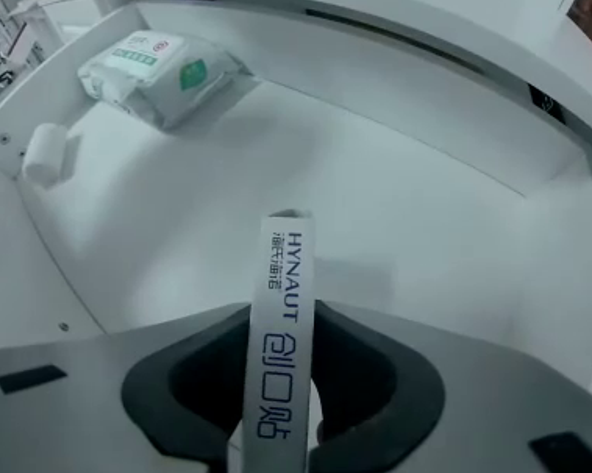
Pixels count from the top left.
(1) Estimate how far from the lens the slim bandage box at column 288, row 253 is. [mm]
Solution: 100 mm.
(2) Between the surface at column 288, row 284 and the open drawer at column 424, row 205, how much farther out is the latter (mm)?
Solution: 81 mm.
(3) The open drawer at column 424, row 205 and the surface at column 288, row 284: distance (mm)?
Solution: 141 mm.
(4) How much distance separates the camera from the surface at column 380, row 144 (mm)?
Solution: 195 mm.
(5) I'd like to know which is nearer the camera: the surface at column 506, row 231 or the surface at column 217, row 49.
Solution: The surface at column 506, row 231.
